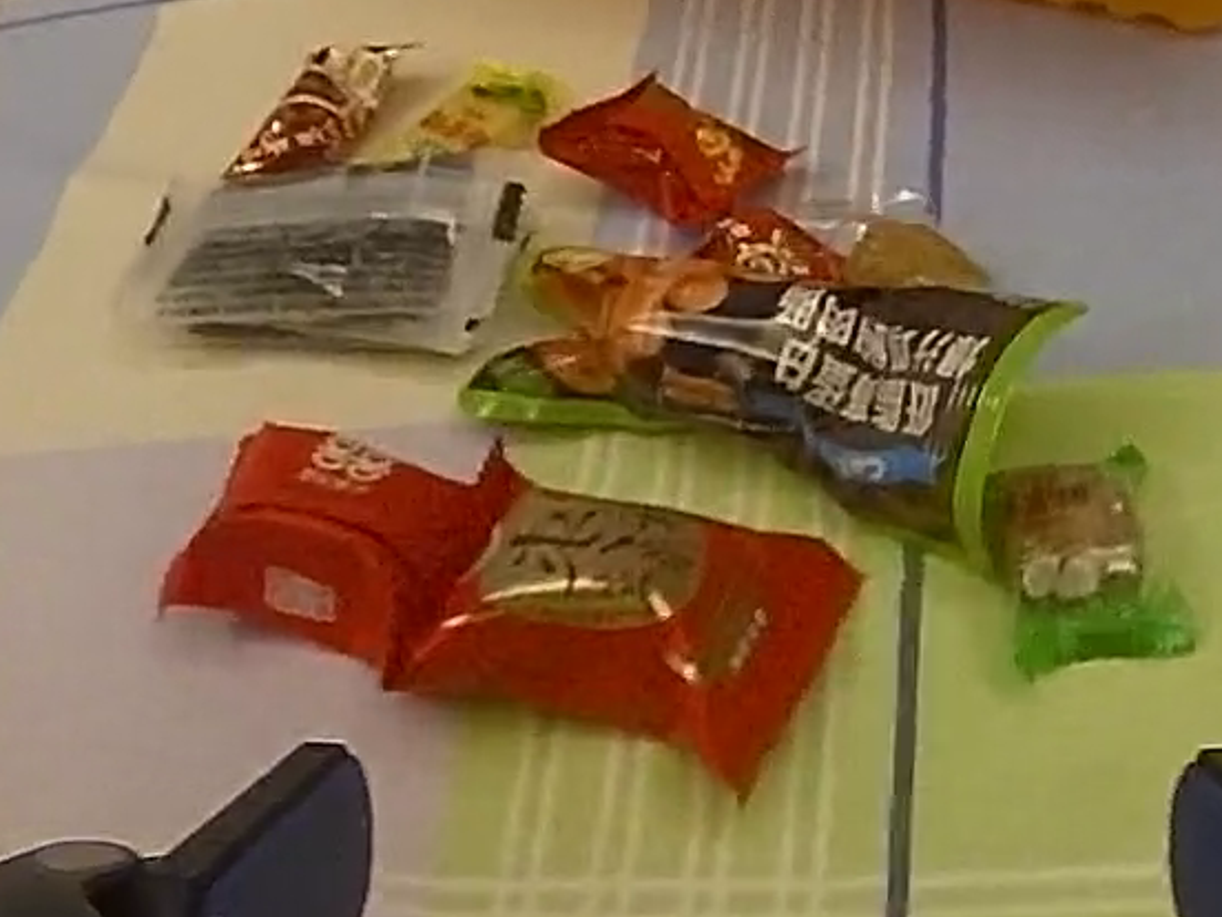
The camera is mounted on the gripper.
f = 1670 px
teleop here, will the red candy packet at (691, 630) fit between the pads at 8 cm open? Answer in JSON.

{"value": true}

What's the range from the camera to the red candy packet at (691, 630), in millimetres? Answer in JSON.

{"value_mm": 247}

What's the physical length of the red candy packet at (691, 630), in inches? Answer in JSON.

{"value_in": 2.3}

